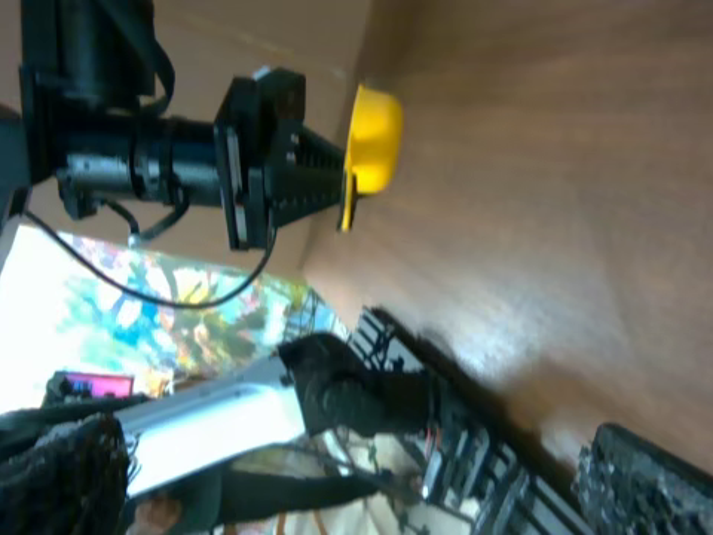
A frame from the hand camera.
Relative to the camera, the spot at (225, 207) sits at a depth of thirty centimetres.
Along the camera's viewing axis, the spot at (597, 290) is thirty-five centimetres out.
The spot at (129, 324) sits two hundred forty-nine centimetres from the camera.
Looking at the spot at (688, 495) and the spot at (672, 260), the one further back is the spot at (672, 260).
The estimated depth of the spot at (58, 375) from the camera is two hundred twenty centimetres.
